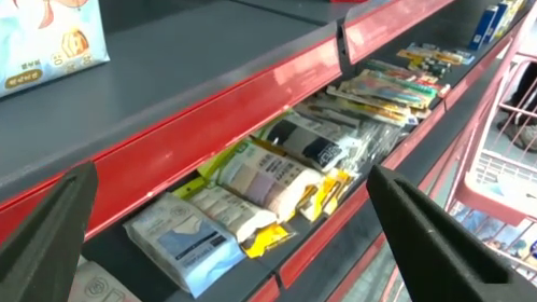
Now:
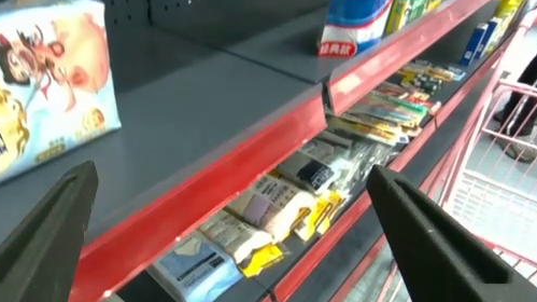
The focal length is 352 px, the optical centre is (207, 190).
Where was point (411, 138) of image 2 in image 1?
[420, 120]
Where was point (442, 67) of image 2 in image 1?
[450, 51]
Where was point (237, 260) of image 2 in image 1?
[239, 239]
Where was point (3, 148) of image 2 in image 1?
out of view
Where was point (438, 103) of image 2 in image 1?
[447, 85]
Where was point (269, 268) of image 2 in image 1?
[274, 248]
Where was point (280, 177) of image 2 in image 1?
[284, 155]
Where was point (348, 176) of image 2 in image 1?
[356, 155]
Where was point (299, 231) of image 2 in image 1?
[305, 211]
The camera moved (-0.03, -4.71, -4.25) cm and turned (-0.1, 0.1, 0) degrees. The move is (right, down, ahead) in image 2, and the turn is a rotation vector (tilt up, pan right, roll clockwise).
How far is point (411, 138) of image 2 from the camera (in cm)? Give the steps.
In image 1: (420, 120)
Lens distortion: small
Without the rotation = (420, 120) rotated by (0.1, -0.1, 0) degrees = (419, 119)
Parallax in y = 119 − 138 = -19 px
Pixels from centre = 119 − 190 = -71 px
Depth = (focal length × move down − pixels from centre × move ahead) / parallax = (352 × (-4.71) − (-71) × (-4.25)) / (-19) = (-1657.92 − 301.75) / (-19) = -1959.67 / (-19) = 103.1 cm
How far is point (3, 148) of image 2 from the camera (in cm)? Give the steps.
In image 1: out of view, so can't triangulate
Estimated depth ≈ 25.4 cm
